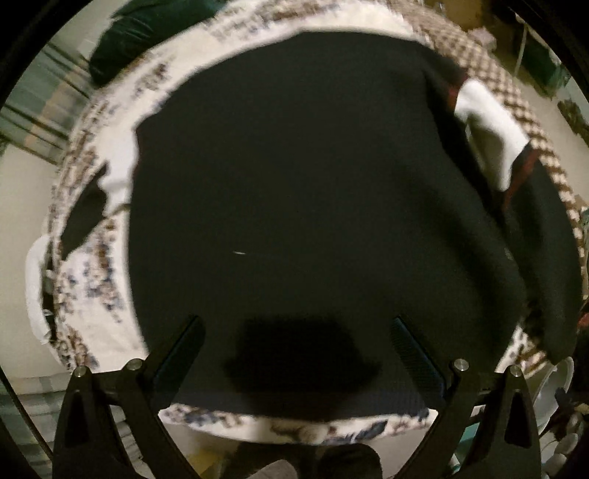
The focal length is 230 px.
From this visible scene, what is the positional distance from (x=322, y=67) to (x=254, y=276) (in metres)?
0.29

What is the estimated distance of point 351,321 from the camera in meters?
0.19

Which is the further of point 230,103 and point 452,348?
point 230,103

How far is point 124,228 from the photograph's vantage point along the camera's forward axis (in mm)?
298

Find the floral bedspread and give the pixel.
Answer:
[92, 265]

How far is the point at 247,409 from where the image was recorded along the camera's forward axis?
0.20m

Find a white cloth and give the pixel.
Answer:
[37, 287]

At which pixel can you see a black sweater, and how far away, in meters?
(302, 206), 0.219 meters

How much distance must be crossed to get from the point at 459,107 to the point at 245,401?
439mm

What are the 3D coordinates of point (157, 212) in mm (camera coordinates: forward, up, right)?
(272, 53, -196)

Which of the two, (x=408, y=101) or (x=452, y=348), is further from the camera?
(x=408, y=101)

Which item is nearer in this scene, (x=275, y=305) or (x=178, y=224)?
(x=275, y=305)

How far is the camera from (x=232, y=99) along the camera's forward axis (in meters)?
0.27

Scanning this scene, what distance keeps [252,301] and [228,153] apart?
0.18m

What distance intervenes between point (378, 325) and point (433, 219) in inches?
4.46

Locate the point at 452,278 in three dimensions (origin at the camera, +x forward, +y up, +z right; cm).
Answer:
(17.3, -2.7, 14.7)

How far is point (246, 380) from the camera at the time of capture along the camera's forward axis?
20.8 centimetres

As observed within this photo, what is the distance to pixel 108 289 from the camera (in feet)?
0.94

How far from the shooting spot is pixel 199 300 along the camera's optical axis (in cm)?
23.3

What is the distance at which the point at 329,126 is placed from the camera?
22.5cm
